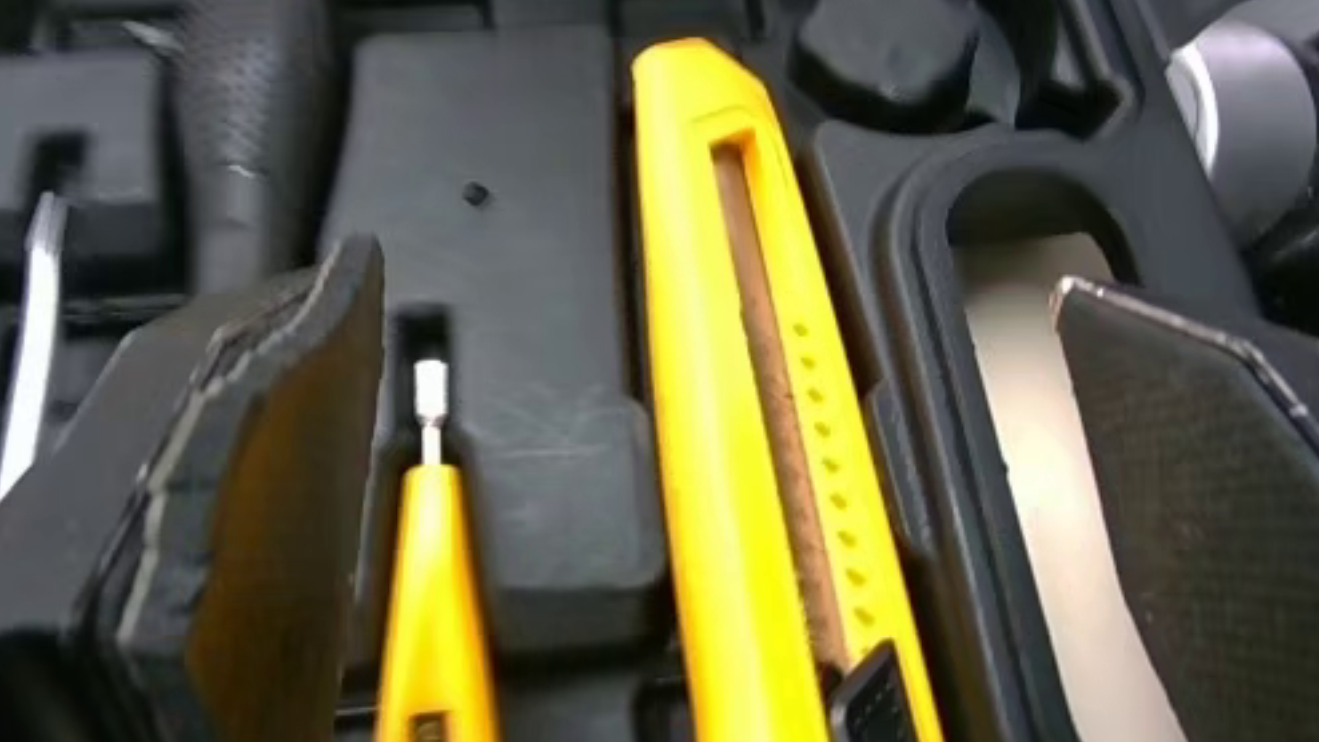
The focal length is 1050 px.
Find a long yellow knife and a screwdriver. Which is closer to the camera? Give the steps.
Long yellow knife: at (772, 473), depth ≈ 13.0 cm
Screwdriver: at (254, 68), depth ≈ 15.2 cm
Compare the depths: 13.0 < 15.2
Closer to the camera: long yellow knife
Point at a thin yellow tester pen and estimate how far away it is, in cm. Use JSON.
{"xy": [431, 711], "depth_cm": 12.0}
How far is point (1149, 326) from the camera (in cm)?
8.4
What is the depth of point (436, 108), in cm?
15.6
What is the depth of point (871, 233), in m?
0.147
